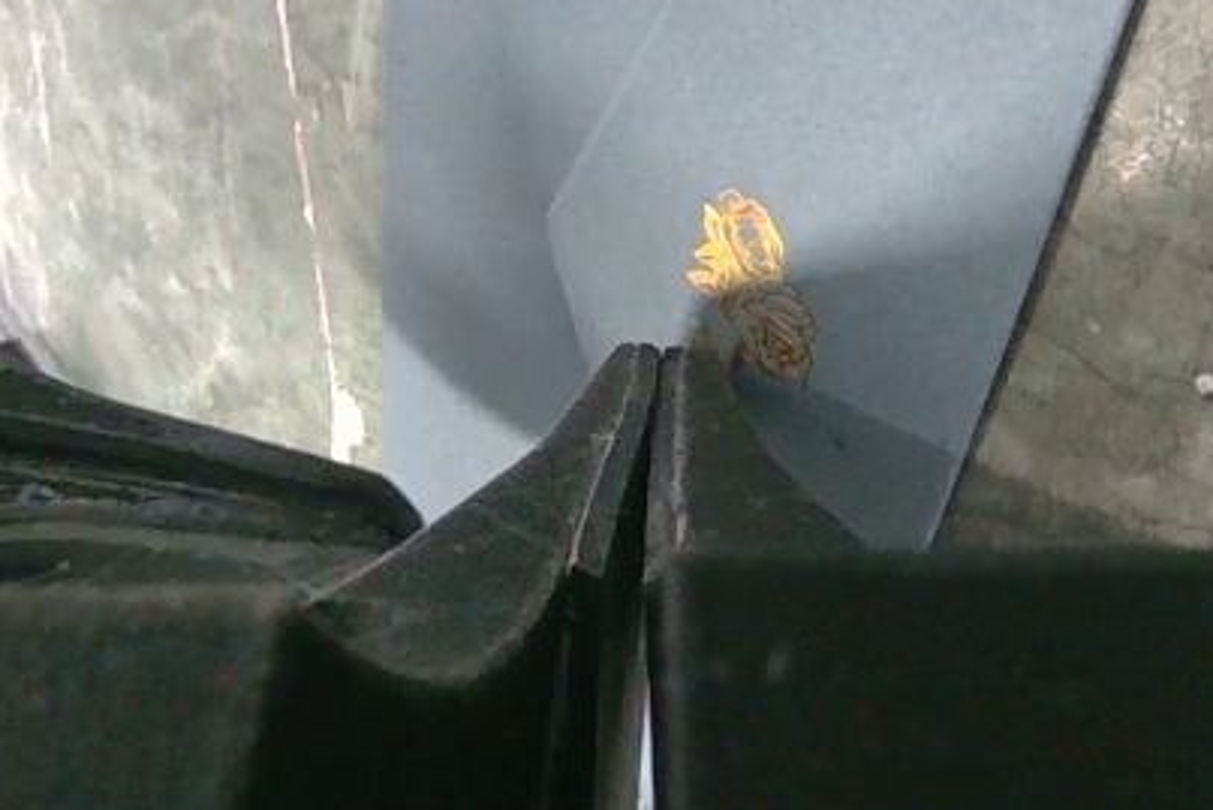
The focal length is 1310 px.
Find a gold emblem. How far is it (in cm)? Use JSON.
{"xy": [772, 323], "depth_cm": 14.2}
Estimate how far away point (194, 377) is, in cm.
34.0
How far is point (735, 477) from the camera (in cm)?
10.2
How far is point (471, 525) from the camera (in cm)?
9.2
